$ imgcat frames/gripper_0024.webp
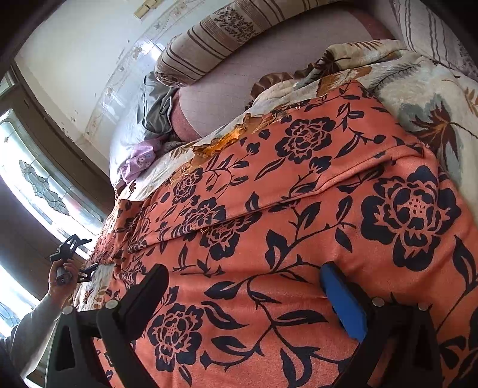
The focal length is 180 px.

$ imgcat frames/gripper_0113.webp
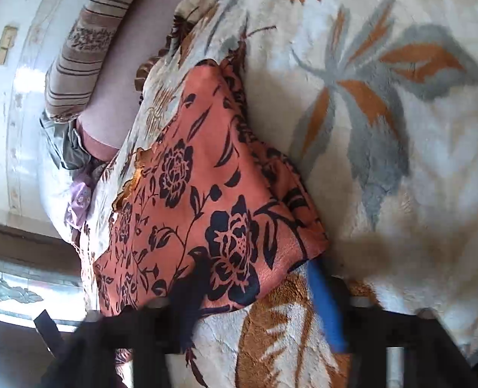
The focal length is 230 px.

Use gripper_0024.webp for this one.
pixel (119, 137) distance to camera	73.8 cm
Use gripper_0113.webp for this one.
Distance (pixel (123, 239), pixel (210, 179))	24.5 cm
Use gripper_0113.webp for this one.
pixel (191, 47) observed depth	40.2 cm
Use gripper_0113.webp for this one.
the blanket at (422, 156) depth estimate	8.3 cm
